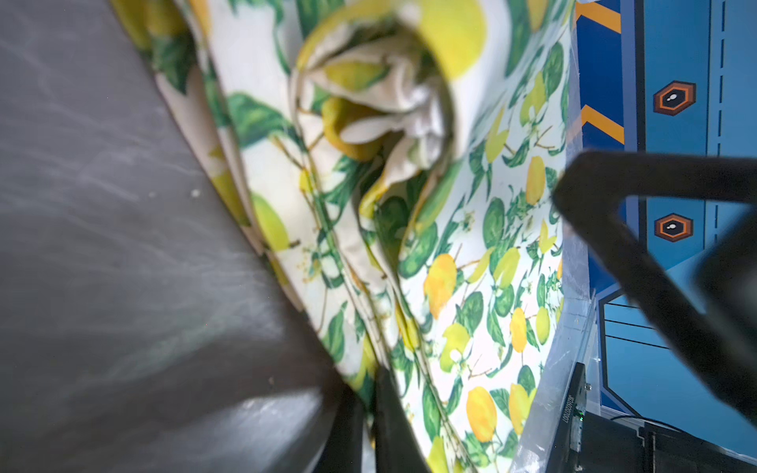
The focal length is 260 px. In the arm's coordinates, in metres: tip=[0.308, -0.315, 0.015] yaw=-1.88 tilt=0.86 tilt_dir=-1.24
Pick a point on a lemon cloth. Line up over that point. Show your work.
Lemon cloth: pixel (427, 284)
Going straight down, the gripper lands at: (355, 378)
Gap right in the picture ≈ 0.013 m
Gap up in the picture ≈ 0.034 m
Picture right, in the arm's axes = (cos(yaw), sin(yaw)) = (cos(-1.88), sin(-1.88)) = (-0.304, -0.953)
Picture up, in the arm's axes = (-sin(yaw), cos(yaw)) = (0.953, -0.304)
Move = gap right × picture right + gap up × picture up = 0.013 × (-0.304, -0.953) + 0.034 × (0.953, -0.304) = (0.028, -0.023) m
Target = tip + move = (0.308, -0.315) + (0.028, -0.023) = (0.336, -0.338) m
Distance to move = √(0.028² + (-0.023)²) = 0.036 m
Already lined up (within 0.02 m)? 0.036 ≥ 0.02, so no
